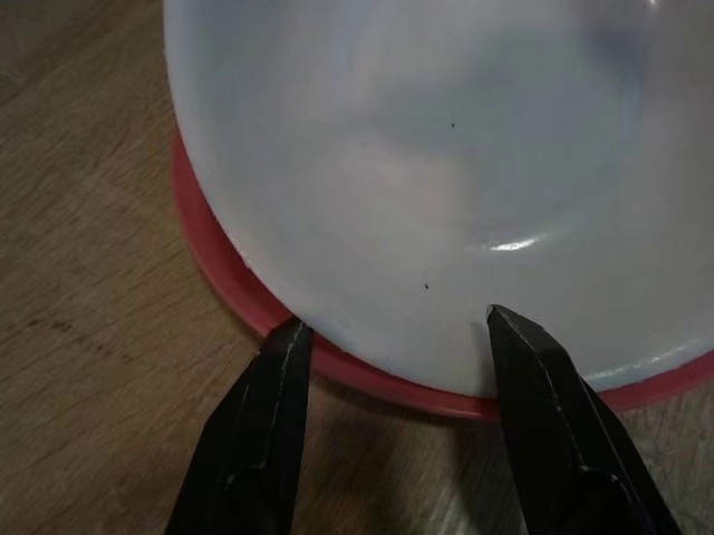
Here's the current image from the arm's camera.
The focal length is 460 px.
more distant: the surface at (227,29) or the surface at (561,108): The surface at (561,108)
sensor-to-surface at (692,289) distance: 10.7 cm
the surface at (48,255) camera range: 16.1 cm
the surface at (206,110) depth: 10.1 cm
